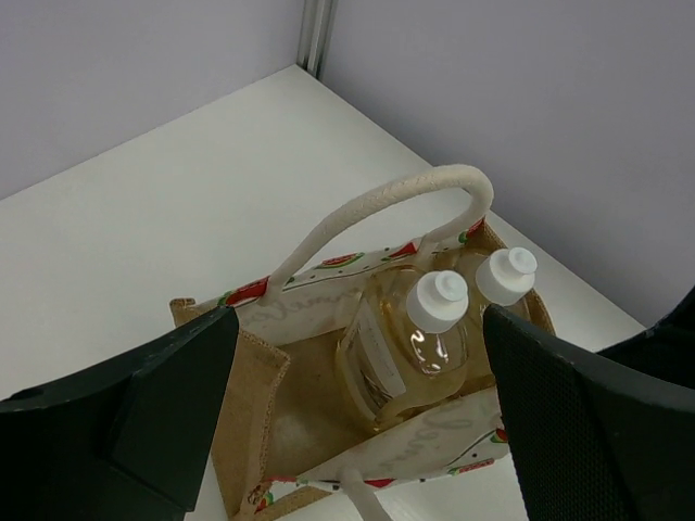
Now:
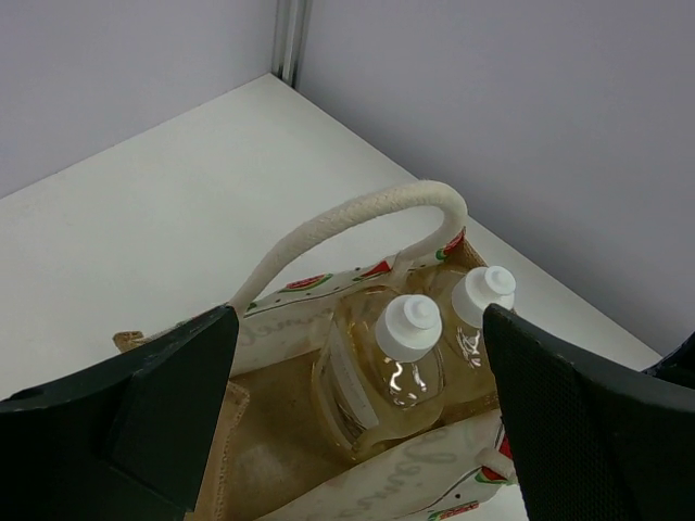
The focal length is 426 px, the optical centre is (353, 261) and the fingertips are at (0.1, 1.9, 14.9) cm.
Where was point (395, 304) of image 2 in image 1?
[426, 279]
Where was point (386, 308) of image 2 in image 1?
[417, 283]
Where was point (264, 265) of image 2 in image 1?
[301, 248]
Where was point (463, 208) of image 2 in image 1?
[490, 191]
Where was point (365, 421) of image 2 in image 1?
[392, 390]
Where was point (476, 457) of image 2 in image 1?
[491, 421]
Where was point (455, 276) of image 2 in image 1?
[478, 258]
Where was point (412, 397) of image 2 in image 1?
[435, 368]
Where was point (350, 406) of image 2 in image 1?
[377, 376]
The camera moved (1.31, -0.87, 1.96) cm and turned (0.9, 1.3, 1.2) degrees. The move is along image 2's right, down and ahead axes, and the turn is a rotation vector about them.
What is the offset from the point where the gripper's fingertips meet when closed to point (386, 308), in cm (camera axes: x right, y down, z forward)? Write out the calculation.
In image 1: (417, 283)
Lens distortion: small
With the camera's turn undone = (417, 283) rotated by (-0.9, -1.3, -1.2) degrees = (408, 288)
Shift in x = 408 - 386 = 22 px
Pixels from centre = 408 - 353 = 55 px
Depth = (focal length × move right - pixels from centre × move ahead) / shift = (426 × 1.31 - 55 × 1.96) / 22 = (558.06 - 107.8) / 22 = 450.26 / 22 = 20.5 cm
Right of the camera = (x - centre x) × depth / focal length = (386 - 353) × 20.5 / 426 = 1.6 cm
Down from the camera = (y - centre y) × depth / focal length = (308 - 261) × 20.5 / 426 = 2.3 cm
From the fingertips = (right, down, depth) - fingertips = (1.6, 2.3, 20.5) - (0.1, 1.9, 14.9) = (1.5, 0.4, 5.6) cm
Would the fingertips close on that exact spot? no
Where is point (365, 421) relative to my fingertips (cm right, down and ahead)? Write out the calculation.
In image 1: (392, 390)
Lens distortion: small
With the camera's turn undone = (392, 390) rotated by (-0.9, -1.3, -1.2) degrees = (385, 396)
Shift in y = 396 - 421 = -25 px
Pixels from centre = 396 - 261 = 135 px
Depth = (focal length × move down - pixels from centre × move ahead) / shift = (426 × (-0.87) - 135 × 1.96) / (-25) = (-370.62 - 264.6) / (-25) = -635.22 / (-25) = 25.4 cm
Right of the camera = (x - centre x) × depth / focal length = (365 - 353) × 25.4 / 426 = 0.7 cm
Down from the camera = (y - centre y) × depth / focal length = (421 - 261) × 25.4 / 426 = 9.5 cm
From the fingertips = (right, down, depth) - fingertips = (0.7, 9.5, 25.4) - (0.1, 1.9, 14.9) = (0.6, 7.6, 10.5) cm
Would the fingertips close on that exact spot? no
